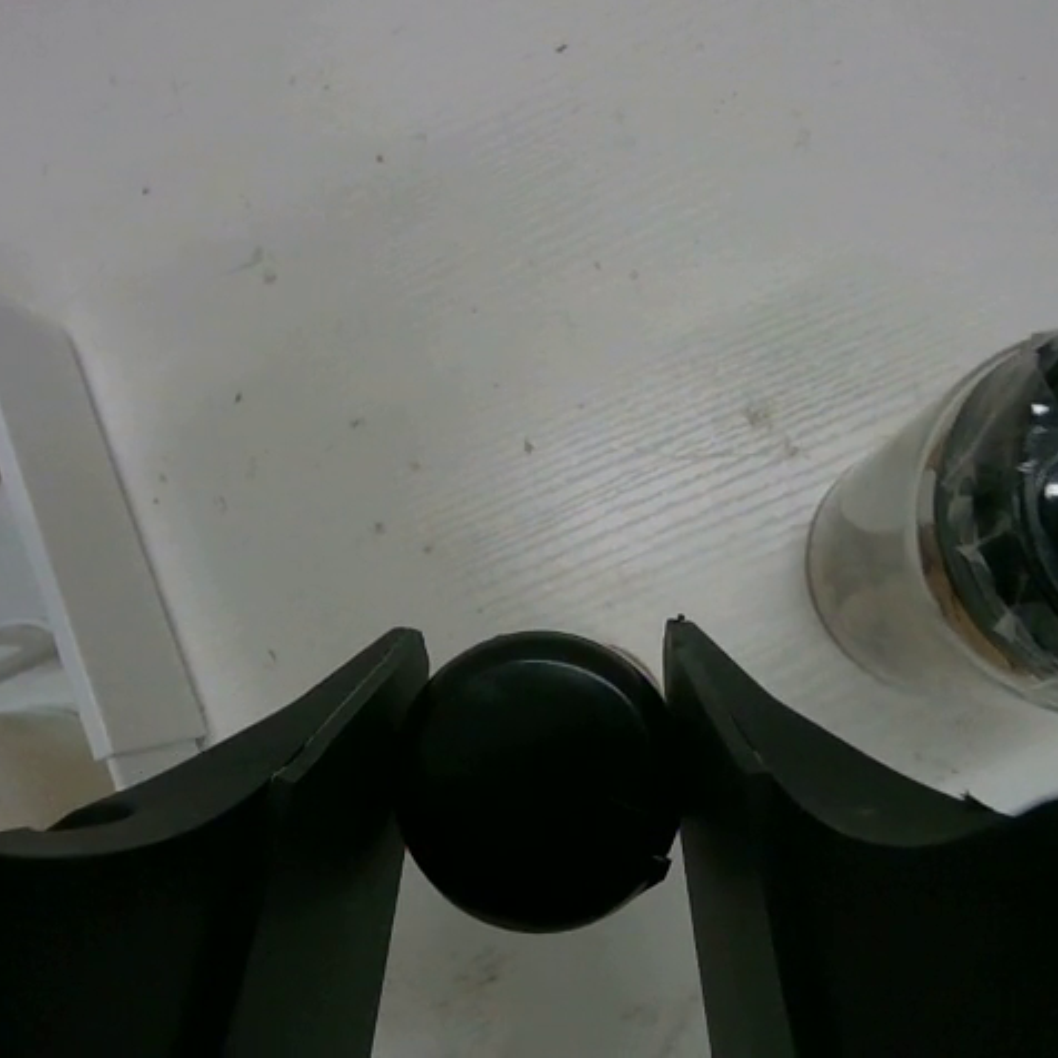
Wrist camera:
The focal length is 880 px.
The black lid at (536,812) appears at a camera distance of 0.115 m.
The black lid at (536,812) is approximately 0.036 m in width.
